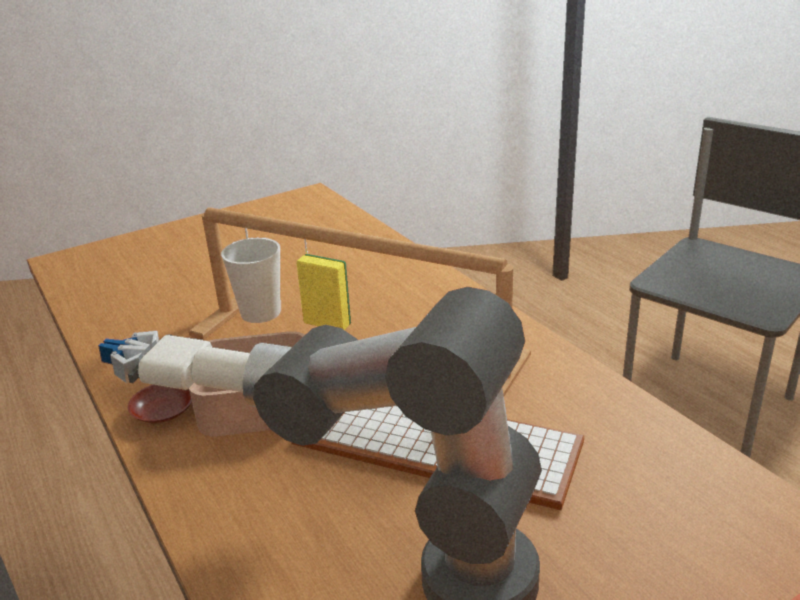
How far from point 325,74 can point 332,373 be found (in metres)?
2.60

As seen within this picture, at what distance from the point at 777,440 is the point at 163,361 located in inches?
81.14

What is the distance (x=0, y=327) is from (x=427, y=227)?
1.81m

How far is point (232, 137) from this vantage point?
10.830ft

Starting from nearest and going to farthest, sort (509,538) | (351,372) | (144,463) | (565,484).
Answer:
1. (509,538)
2. (351,372)
3. (565,484)
4. (144,463)

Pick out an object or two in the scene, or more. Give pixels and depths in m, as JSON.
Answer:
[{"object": "cup", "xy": [254, 277], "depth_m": 1.192}]

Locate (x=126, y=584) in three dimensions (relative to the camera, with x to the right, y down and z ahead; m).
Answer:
(-0.695, 0.723, 2.027)

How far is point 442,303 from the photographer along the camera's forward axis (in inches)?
28.46

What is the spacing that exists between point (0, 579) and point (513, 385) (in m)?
1.21

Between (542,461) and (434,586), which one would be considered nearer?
(434,586)

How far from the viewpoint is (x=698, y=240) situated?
2530 millimetres

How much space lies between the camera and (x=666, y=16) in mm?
3182

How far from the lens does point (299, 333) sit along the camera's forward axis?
1165mm

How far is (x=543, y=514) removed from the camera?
3.030 feet

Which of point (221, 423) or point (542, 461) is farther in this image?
point (221, 423)

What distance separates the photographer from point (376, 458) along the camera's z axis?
3.292ft

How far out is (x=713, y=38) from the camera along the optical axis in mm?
3238

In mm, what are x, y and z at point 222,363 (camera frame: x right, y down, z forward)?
(-199, 71, 893)
